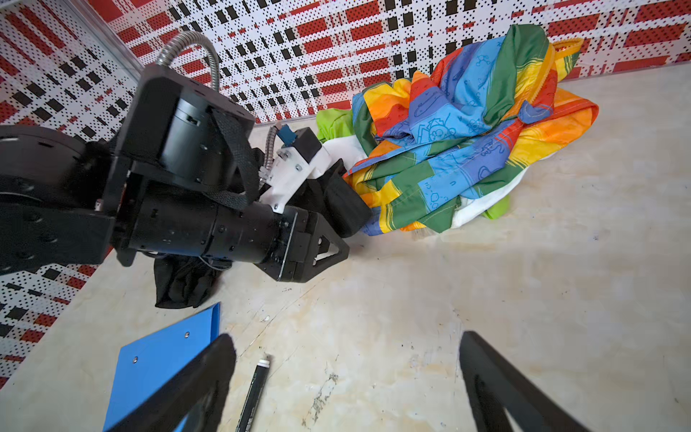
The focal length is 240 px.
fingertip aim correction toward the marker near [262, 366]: 11 centimeters to the left, 21 centimeters down.
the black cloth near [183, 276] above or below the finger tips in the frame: Above.
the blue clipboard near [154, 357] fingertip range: 41 centimeters.
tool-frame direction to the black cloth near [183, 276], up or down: Down.
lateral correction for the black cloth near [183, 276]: 26 centimeters to the left.
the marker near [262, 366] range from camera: 30 centimeters.
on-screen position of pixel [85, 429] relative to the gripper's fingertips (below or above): Below.
